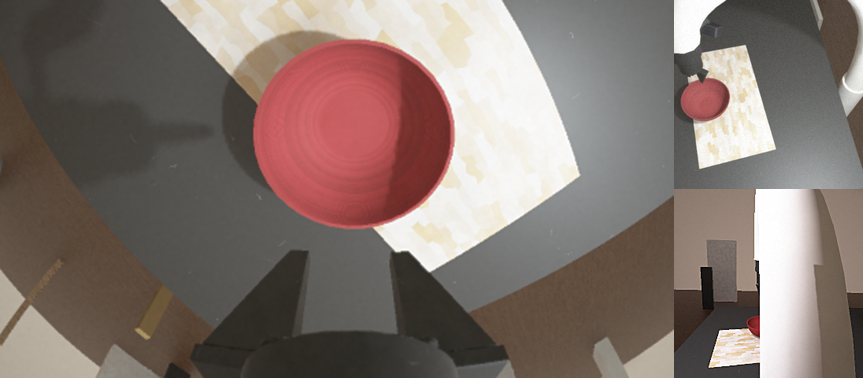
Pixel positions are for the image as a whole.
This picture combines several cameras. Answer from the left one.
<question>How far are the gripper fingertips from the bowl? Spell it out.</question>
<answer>Six inches</answer>
